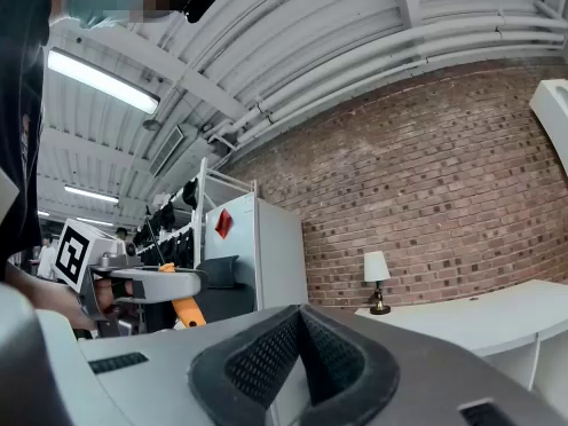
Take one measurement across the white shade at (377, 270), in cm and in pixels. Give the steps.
Real size ≈ 17.7 cm
Edges: (377, 252), (377, 281)
Apparent size = 281 - 252 = 29 px
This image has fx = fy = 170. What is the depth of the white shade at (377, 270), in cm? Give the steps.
Depth = focal length * real size / apparent size = 170 * 17.7 / 29 = 103.8 cm
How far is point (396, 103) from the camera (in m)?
1.233
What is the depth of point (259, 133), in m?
1.823
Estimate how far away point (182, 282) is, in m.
0.161
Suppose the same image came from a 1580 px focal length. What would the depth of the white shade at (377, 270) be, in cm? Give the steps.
Depth = focal length * real size / apparent size = 1580 * 17.7 / 29 = 964.3 cm
